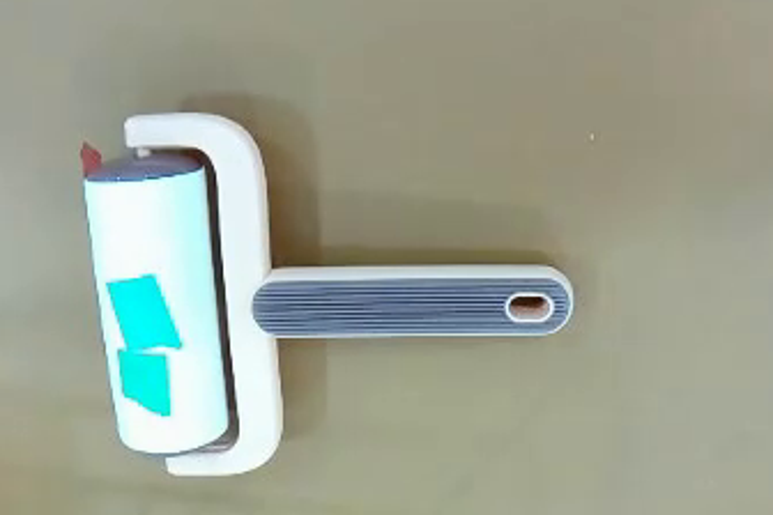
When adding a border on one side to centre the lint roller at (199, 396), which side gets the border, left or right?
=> left
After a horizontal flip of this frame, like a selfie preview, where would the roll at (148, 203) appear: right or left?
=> right
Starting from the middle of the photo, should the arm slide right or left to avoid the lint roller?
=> right
